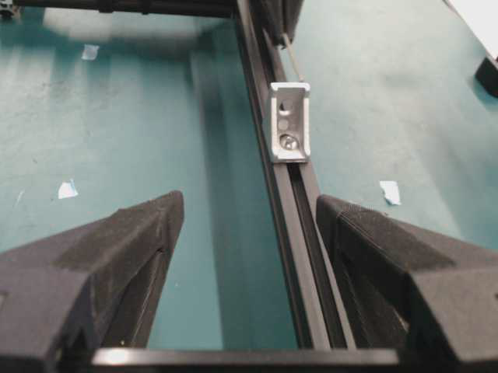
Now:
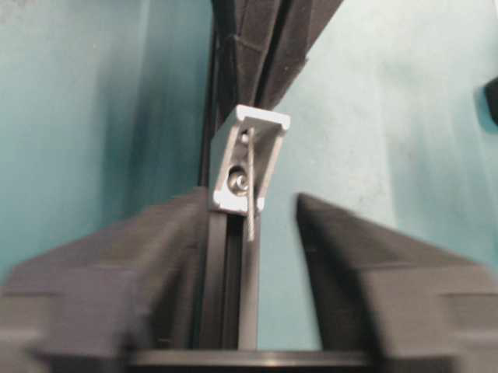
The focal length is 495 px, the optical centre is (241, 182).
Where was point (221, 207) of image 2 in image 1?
[279, 157]
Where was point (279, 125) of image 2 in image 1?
[303, 89]
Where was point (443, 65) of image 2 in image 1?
[434, 68]
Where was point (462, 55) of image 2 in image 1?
[448, 59]
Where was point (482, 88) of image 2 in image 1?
[473, 76]
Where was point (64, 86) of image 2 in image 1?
[153, 134]
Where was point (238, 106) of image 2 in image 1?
[271, 83]
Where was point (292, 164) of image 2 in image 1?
[331, 152]
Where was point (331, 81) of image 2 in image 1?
[345, 96]
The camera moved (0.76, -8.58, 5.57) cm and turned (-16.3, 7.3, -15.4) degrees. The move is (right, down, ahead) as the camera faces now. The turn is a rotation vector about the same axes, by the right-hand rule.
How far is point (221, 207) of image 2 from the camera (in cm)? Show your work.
Same point in image 1: (279, 157)
Lens distortion: small
Without the rotation = (279, 157) rotated by (16.3, -7.3, 15.4) degrees = (242, 15)
Disparity in y = 15 - 207 = -192 px
Pixels from centre = 15 - 182 = -167 px
Depth = (focal length * move down - pixels from centre * move ahead) / disparity = (495 * (-8.58) - (-167) * 5.57) / (-192) = (-4247.1 - (-930.19)) / (-192) = -3316.91 / (-192) = 17.3 cm
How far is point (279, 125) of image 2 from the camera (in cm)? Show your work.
Same point in image 1: (303, 89)
Lens distortion: small
Without the rotation = (303, 89) rotated by (16.3, -7.3, 15.4) degrees = (287, -52)
Disparity in y = -52 - 125 = -177 px
Pixels from centre = -52 - 182 = -234 px
Depth = (focal length * move down - pixels from centre * move ahead) / disparity = (495 * (-8.58) - (-234) * 5.57) / (-177) = (-4247.1 - (-1303.38)) / (-177) = -2943.72 / (-177) = 16.6 cm
